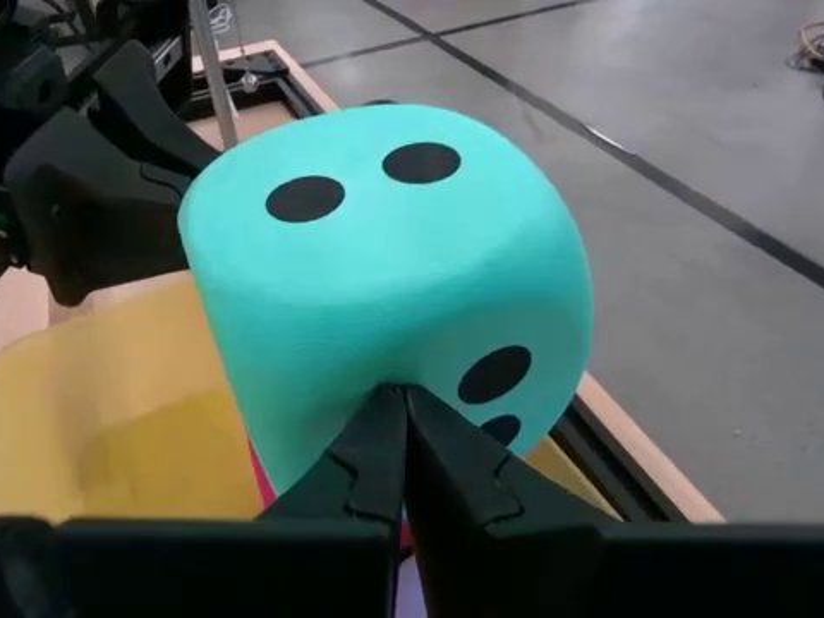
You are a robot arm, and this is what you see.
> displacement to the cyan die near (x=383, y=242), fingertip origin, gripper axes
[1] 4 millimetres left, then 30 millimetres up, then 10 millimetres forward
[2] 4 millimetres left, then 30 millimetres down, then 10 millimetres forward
[1]
